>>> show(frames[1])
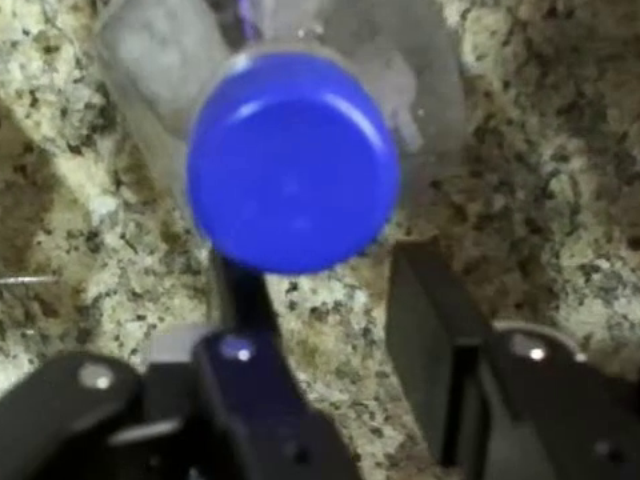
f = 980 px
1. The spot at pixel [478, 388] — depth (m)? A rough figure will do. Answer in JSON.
{"value_m": 0.14}
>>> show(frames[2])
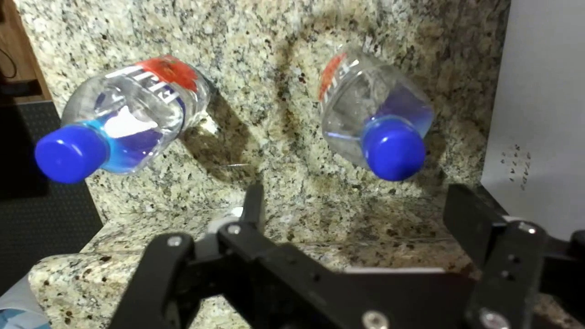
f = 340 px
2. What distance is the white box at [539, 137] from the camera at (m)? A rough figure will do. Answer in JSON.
{"value_m": 0.26}
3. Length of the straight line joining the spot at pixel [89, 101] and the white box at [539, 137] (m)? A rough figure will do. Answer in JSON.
{"value_m": 0.32}
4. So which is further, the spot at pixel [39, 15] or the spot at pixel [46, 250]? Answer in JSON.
{"value": "spot at pixel [46, 250]"}
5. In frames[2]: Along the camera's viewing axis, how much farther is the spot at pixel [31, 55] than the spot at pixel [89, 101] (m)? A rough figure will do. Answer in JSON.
{"value_m": 0.98}
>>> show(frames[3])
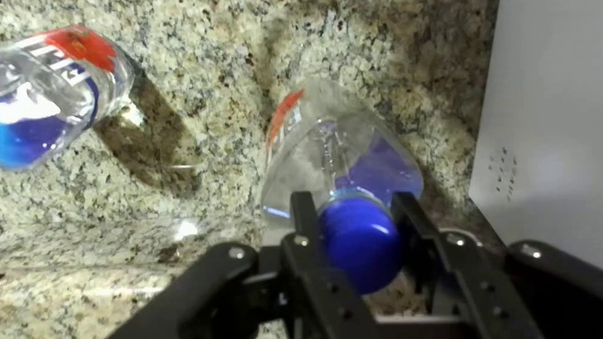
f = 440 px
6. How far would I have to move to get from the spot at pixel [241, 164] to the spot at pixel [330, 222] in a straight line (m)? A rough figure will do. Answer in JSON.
{"value_m": 0.25}
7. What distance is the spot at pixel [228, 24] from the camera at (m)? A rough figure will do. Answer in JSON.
{"value_m": 0.34}
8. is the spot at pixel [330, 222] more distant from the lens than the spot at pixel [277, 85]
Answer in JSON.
{"value": false}
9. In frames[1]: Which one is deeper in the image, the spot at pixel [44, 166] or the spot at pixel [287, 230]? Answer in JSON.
{"value": "spot at pixel [44, 166]"}
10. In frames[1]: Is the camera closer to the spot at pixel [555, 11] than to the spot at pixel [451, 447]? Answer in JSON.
{"value": false}
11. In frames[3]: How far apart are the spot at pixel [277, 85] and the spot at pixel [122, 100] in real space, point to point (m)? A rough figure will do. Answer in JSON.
{"value_m": 0.13}
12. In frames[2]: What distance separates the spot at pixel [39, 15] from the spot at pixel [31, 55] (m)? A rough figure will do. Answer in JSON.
{"value_m": 1.14}
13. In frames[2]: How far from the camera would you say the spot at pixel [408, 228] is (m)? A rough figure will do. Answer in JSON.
{"value_m": 0.33}
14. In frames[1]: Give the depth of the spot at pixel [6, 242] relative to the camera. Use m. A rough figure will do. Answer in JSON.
{"value_m": 0.33}
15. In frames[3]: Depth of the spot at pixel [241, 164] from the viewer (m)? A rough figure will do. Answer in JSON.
{"value_m": 0.39}
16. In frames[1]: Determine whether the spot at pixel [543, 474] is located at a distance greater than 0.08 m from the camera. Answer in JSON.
{"value": true}
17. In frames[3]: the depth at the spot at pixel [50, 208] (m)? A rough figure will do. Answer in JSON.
{"value_m": 0.41}
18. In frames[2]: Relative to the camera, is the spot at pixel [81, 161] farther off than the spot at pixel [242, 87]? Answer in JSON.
{"value": false}
